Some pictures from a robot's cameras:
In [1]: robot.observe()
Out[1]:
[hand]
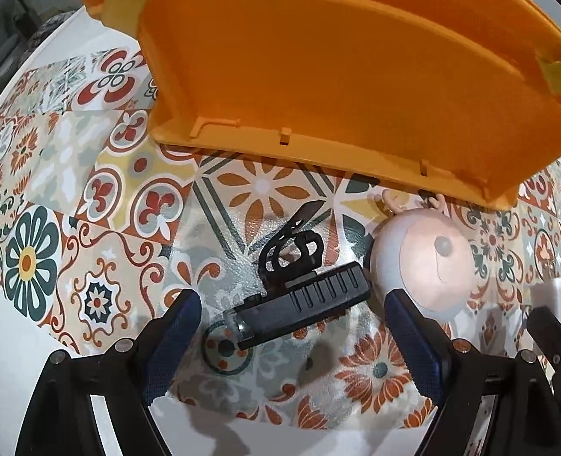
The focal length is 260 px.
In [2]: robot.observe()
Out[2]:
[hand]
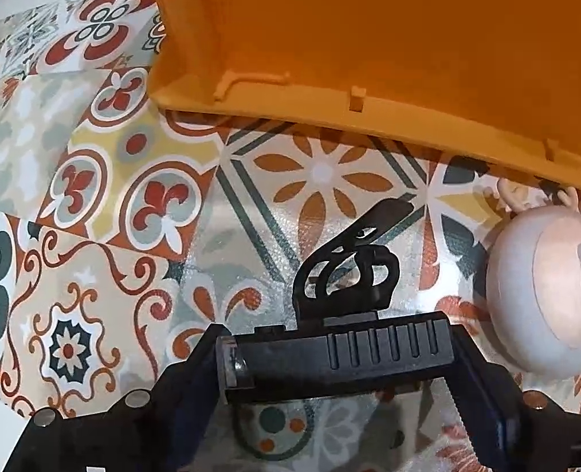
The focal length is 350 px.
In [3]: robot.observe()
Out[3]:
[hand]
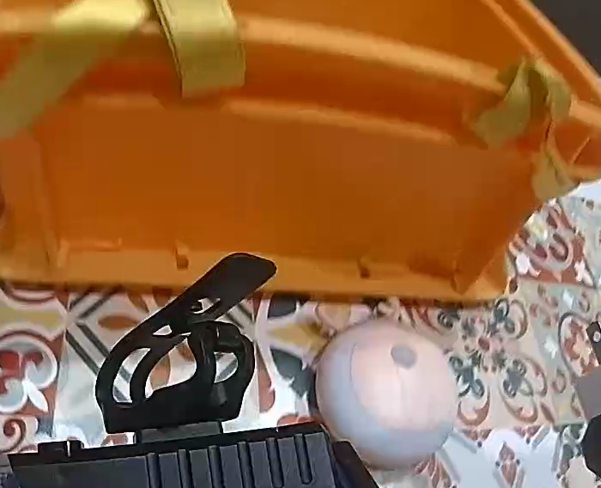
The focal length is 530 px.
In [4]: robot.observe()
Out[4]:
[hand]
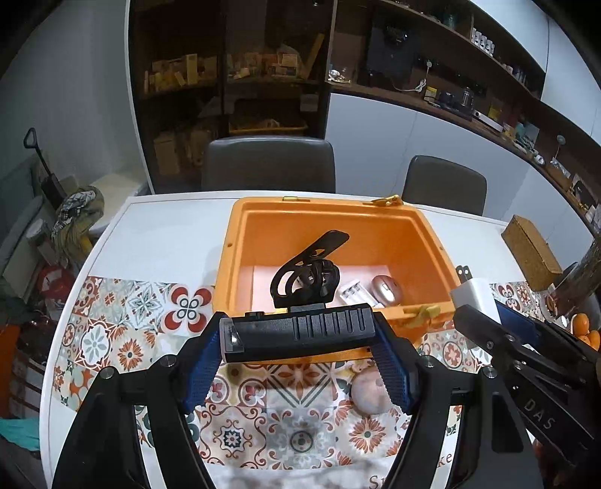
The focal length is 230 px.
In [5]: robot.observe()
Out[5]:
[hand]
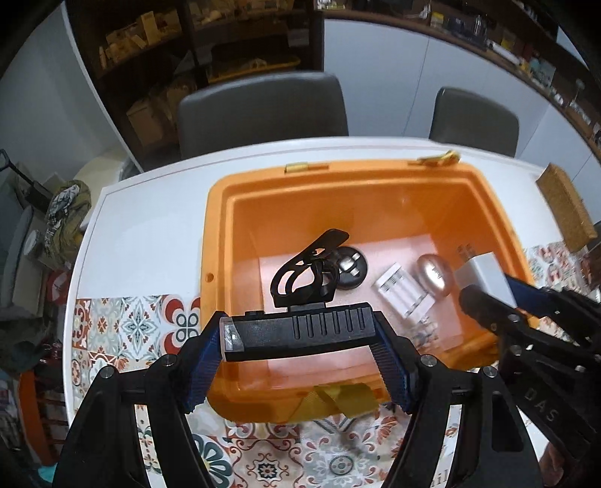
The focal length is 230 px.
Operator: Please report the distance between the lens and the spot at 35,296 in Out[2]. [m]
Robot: Around 0.134 m
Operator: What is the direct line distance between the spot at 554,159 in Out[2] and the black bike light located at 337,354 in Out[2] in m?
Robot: Around 0.135 m
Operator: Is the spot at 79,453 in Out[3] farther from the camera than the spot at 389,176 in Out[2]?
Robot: No
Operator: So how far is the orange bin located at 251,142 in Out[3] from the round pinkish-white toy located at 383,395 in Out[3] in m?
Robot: Around 0.117 m
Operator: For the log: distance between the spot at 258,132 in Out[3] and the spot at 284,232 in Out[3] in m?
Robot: Around 0.073 m
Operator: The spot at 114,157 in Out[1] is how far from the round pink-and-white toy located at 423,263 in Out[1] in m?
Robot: Around 0.220 m
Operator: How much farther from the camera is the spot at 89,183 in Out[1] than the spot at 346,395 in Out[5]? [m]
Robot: 0.056 m
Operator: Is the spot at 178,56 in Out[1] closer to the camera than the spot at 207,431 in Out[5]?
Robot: Yes
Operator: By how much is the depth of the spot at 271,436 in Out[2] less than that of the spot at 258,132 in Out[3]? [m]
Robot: 0.071 m
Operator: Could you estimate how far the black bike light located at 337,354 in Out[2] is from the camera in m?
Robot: Around 0.095 m
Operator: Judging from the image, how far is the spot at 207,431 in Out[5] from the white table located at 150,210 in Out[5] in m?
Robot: Around 0.388 m
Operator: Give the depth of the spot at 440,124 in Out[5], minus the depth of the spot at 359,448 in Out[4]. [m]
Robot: 0.175 m
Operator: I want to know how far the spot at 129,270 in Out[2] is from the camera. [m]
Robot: Around 0.136 m
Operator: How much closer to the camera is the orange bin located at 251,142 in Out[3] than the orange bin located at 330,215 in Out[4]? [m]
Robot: 0.143 m
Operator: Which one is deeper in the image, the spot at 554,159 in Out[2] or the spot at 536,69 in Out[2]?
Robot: The spot at 554,159 in Out[2]
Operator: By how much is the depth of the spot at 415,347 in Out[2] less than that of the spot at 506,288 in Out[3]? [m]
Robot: 0.208 m
